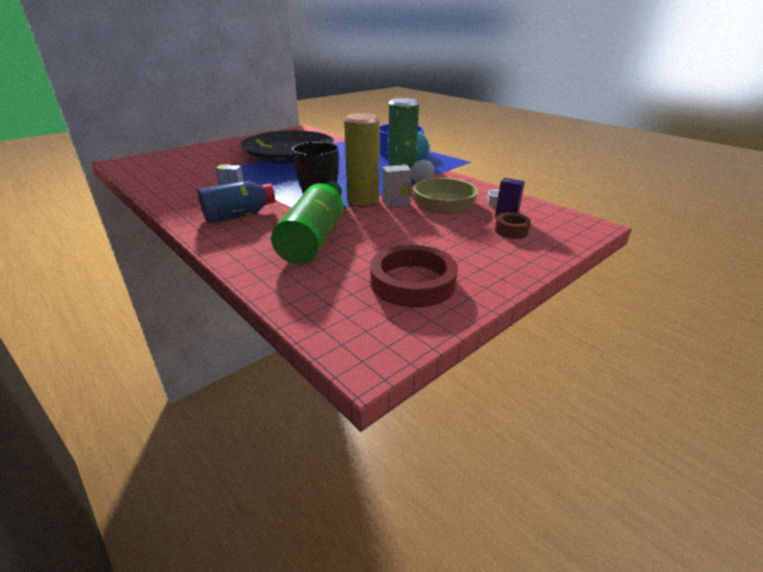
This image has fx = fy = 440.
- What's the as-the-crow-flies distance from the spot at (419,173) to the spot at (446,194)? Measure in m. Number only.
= 0.065
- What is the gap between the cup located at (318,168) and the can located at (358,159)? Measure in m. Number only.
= 0.016
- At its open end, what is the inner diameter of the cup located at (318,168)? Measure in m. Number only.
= 0.071
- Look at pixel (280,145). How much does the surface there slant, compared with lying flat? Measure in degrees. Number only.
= 2
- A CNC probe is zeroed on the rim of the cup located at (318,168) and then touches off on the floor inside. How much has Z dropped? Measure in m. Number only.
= 0.078
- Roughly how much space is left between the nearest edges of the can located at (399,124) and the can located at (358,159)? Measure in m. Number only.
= 0.095
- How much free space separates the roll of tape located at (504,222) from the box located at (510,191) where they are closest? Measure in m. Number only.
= 0.014
